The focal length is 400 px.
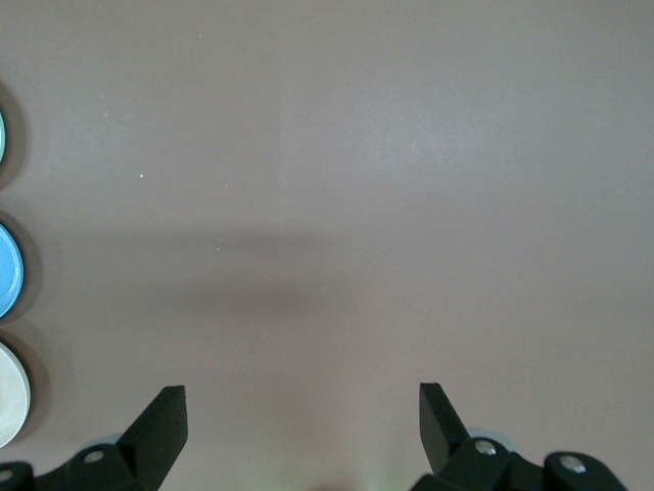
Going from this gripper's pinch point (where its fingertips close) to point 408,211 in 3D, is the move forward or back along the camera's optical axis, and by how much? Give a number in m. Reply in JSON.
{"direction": "forward", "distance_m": 0.425}

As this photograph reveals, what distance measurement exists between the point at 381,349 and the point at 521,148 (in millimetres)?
366

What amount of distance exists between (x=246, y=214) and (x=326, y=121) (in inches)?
7.14

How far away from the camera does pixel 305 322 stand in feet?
2.06

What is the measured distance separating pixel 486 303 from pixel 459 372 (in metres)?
0.12

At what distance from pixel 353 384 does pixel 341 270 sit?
0.626 ft

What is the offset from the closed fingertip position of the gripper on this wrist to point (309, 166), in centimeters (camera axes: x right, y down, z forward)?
(-1.9, -17.9, 41.9)

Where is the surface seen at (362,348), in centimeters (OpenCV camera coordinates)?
(5.2, 16.1, 63.1)

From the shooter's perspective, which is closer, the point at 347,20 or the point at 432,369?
the point at 347,20

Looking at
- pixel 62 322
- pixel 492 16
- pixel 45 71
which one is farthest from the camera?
pixel 62 322

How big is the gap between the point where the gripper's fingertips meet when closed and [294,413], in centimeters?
54.1

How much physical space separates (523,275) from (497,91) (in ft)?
0.90

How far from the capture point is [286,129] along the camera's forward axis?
574 mm

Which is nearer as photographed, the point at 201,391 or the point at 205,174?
the point at 205,174

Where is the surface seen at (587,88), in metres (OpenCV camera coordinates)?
(0.360, -0.221, 0.547)

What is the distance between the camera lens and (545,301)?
60.4cm

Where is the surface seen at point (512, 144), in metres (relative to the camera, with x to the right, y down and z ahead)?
(0.263, -0.147, 0.565)

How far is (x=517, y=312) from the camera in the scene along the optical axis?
0.61m

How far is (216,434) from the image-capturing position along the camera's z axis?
0.67 m

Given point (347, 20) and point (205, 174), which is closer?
point (347, 20)

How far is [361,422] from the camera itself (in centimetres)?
65.5

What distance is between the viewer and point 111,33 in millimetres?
561

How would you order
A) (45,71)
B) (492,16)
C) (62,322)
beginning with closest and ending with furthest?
(492,16), (45,71), (62,322)

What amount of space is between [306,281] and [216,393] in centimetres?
24.7

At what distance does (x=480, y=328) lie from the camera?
0.62 m

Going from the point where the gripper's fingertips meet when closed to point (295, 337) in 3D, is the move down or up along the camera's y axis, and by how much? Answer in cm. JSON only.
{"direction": "down", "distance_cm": 8.4}

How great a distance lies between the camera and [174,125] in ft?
1.90
